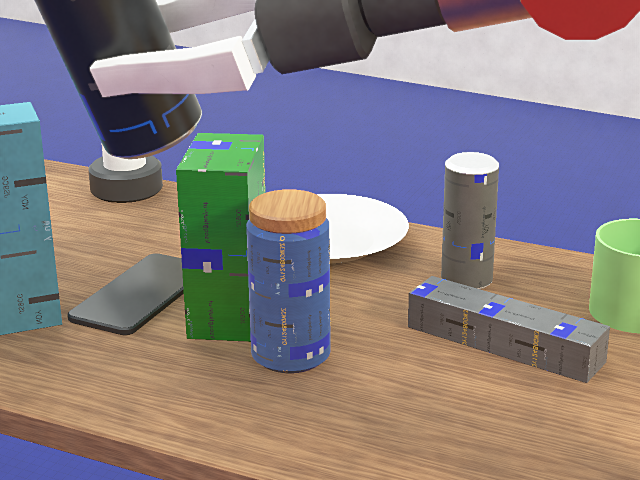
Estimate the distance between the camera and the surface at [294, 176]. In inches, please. The picture puts the surface at [294, 176] at a depth of 158.4 in.
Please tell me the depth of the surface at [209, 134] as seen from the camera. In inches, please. The depth of the surface at [209, 134] is 45.5 in.
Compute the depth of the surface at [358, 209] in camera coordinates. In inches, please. Looking through the camera, the surface at [358, 209] is about 54.7 in away.
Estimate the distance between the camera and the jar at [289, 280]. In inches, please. The depth of the jar at [289, 280] is 41.0 in.
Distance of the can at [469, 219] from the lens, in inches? The distance from the camera to the can at [469, 219] is 47.0 in.
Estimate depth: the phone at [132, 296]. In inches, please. As far as I can tell, the phone at [132, 296] is 47.6 in from the camera.
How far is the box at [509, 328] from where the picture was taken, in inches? The camera sees the box at [509, 328] at a depth of 43.1 in.
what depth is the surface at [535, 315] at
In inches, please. From where the picture was taken, the surface at [535, 315] is about 43.4 in away.
